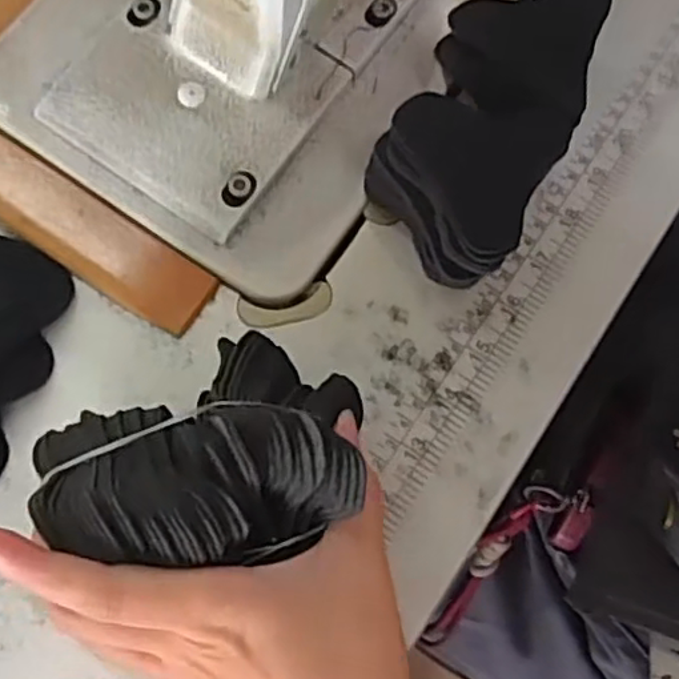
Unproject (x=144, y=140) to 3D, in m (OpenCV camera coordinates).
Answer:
(-0.085, -0.087, 0.343)

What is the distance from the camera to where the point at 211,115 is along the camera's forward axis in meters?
0.348

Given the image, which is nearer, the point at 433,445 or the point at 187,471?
the point at 187,471

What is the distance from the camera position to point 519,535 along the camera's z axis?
17.77 inches

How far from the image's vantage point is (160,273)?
343 millimetres

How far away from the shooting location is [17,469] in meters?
0.320

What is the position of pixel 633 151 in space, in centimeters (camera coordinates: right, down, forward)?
(13.8, -8.8, 36.2)

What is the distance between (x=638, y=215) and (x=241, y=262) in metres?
0.181

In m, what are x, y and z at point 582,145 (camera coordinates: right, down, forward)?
(0.115, -0.091, 0.364)

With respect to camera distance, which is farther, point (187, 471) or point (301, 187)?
point (301, 187)

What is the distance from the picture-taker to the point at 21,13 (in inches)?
14.18

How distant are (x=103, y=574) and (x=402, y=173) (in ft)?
0.600

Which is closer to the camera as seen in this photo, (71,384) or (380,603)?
(380,603)

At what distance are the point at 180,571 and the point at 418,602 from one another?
3.93 inches

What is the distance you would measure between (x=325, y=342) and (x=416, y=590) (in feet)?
0.356

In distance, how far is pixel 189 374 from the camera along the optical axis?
0.332 metres

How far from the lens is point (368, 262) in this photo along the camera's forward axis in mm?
347

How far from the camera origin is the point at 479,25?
1.113 feet

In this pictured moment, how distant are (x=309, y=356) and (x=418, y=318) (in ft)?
0.165

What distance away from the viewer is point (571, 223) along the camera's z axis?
0.351m

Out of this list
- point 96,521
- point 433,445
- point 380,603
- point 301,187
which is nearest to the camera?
point 96,521

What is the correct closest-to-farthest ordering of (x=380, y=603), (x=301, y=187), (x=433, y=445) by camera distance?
(x=380, y=603) → (x=433, y=445) → (x=301, y=187)

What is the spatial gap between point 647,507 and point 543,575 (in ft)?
0.481
